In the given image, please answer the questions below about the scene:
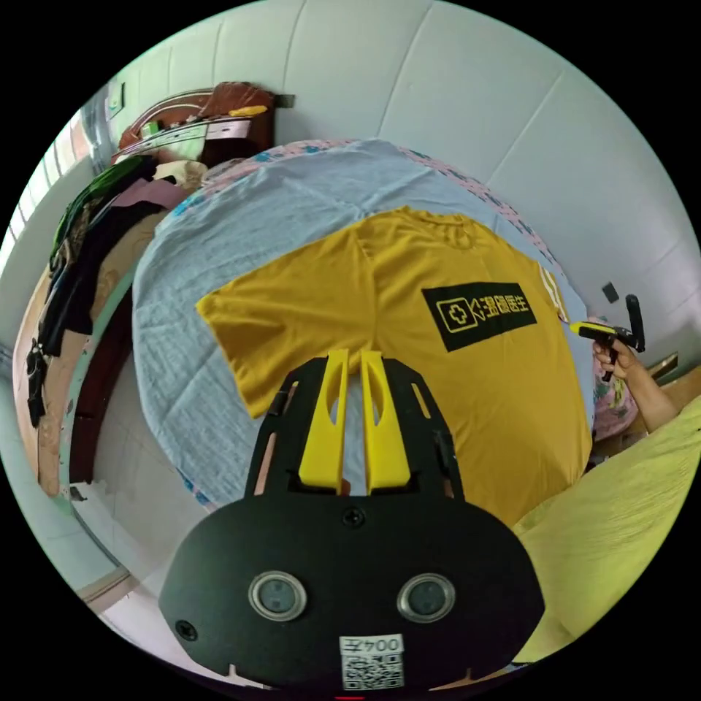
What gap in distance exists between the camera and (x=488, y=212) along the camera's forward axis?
2.133ft

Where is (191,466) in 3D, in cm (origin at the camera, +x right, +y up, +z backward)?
(-23.6, -16.3, -22.2)

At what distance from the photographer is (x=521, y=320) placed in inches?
17.54

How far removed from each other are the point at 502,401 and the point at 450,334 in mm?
181

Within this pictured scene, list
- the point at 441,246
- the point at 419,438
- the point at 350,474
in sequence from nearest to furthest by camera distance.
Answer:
1. the point at 419,438
2. the point at 350,474
3. the point at 441,246

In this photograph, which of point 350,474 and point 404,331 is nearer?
point 350,474

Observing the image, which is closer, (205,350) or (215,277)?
(205,350)

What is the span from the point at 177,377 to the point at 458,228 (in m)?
0.782

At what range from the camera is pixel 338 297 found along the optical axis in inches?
13.77

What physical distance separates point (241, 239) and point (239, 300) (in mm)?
171

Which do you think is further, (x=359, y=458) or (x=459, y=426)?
(x=459, y=426)

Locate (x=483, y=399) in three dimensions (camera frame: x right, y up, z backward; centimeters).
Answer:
(25.2, -8.3, -34.7)

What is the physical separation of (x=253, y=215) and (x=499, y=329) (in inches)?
25.35

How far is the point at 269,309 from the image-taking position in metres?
0.316

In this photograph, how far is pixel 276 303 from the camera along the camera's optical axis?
12.73 inches

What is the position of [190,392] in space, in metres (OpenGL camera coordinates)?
(-0.247, -0.056, -0.257)

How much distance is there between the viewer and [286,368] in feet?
0.958

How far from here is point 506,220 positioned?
681 millimetres

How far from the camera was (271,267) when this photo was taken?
34.6cm

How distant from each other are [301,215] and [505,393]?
60.5 centimetres

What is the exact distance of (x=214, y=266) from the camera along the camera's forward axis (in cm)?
33.0

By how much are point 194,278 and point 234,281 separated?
0.096 m

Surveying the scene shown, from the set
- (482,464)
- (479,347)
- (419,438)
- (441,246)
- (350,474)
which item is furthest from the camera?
(441,246)
